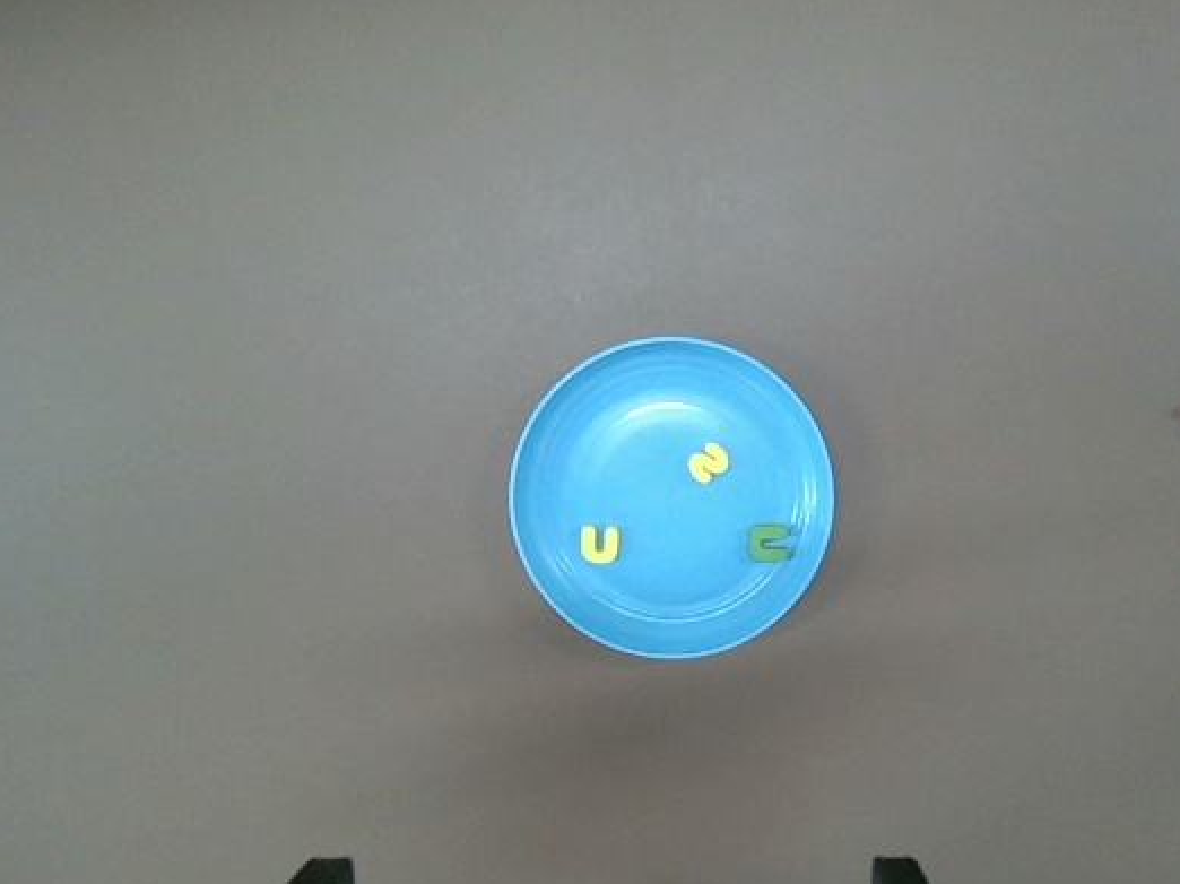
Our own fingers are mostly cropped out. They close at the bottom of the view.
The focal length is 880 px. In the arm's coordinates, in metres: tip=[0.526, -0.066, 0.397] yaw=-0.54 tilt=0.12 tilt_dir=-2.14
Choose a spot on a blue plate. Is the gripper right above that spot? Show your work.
Blue plate: at (672, 484)
Where the gripper would land: (656, 516)
Offset right in the picture ≈ 0.011 m
Offset up in the picture ≈ 0.019 m
Picture right, in the arm's axes = (cos(yaw), sin(yaw)) = (cos(-0.54), sin(-0.54)) = (0.858, -0.514)
Picture up, in the arm's axes = (-sin(yaw), cos(yaw)) = (0.514, 0.858)
Move = offset right × picture right + offset up × picture up = 0.011 × (0.858, -0.514) + 0.019 × (0.514, 0.858) = (0.019, 0.011) m
New position = tip + move = (0.526, -0.066) + (0.019, 0.011) = (0.545, -0.055) m
Length of the move = √(0.019² + 0.011²) = 0.022 m
Lined up (within 0.02 m)? 0.022 ≥ 0.02, so no
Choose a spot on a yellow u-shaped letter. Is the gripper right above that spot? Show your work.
Yellow u-shaped letter: at (597, 552)
Where the gripper would land: (656, 516)
Offset right in the picture ≈ -0.037 m
Offset up in the picture ≈ -0.021 m
Picture right, in the arm's axes = (cos(yaw), sin(yaw)) = (cos(-0.54), sin(-0.54)) = (0.858, -0.514)
Picture up, in the arm's axes = (-sin(yaw), cos(yaw)) = (0.514, 0.858)
Move = offset right × picture right + offset up × picture up = -0.037 × (0.858, -0.514) + (-0.021) × (0.514, 0.858) = (-0.043, 0.001) m
New position = tip + move = (0.526, -0.066) + (-0.043, 0.001) = (0.483, -0.065) m
Length of the move = √((-0.043)² + 0.001²) = 0.043 m
Lined up (within 0.02 m)? 0.043 ≥ 0.02, so no
